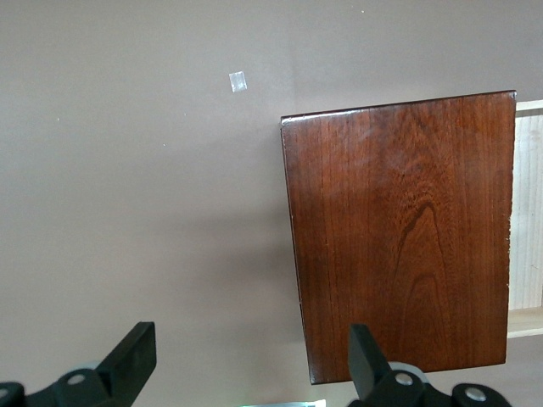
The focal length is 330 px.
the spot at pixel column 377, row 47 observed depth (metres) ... 0.53
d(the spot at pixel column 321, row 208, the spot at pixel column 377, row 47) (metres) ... 0.33
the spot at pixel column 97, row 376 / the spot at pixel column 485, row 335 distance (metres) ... 0.46
